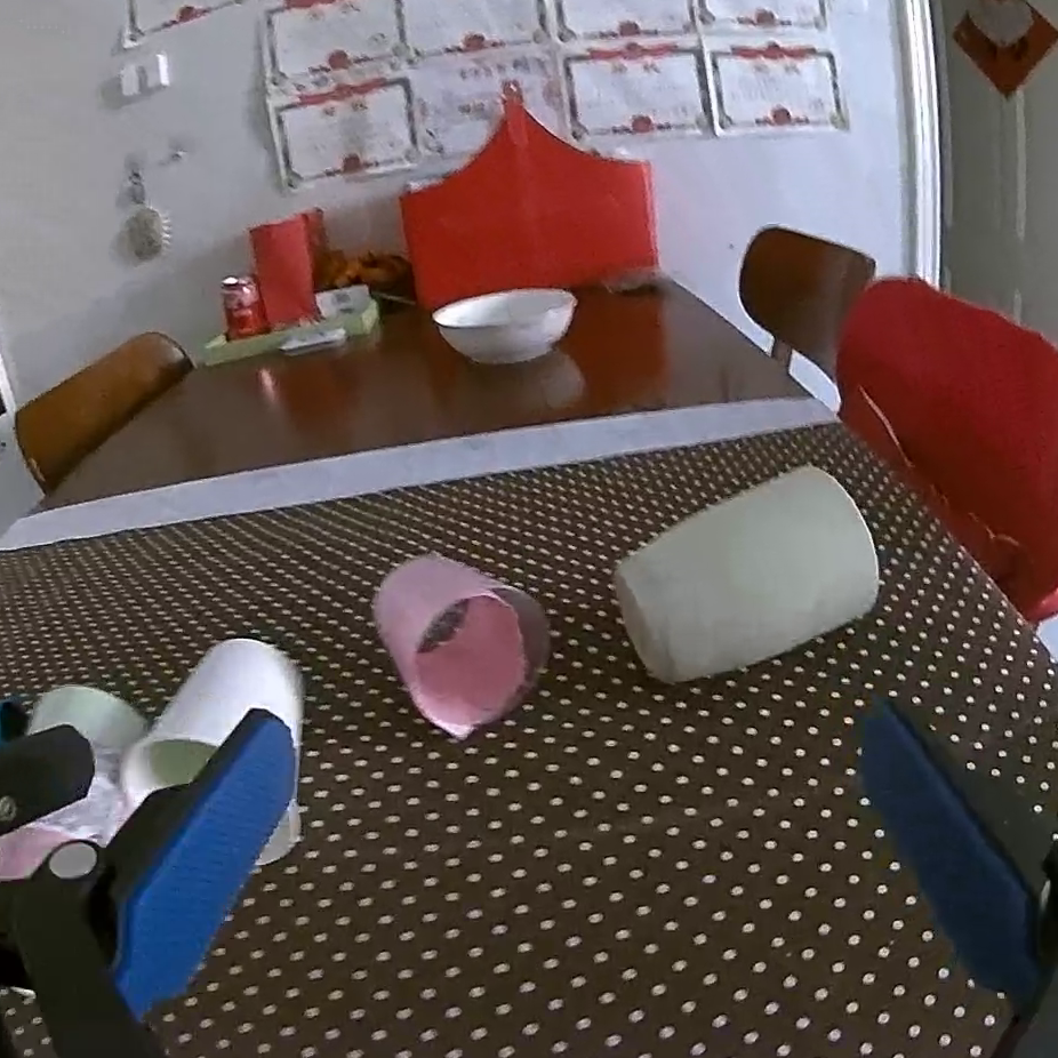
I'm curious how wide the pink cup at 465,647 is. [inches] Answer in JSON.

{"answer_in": 2.7}

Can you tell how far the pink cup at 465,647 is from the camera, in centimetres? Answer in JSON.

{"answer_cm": 30.5}

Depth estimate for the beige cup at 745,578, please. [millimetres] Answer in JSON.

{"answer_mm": 291}

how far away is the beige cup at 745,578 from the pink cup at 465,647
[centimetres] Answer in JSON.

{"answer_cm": 12.5}

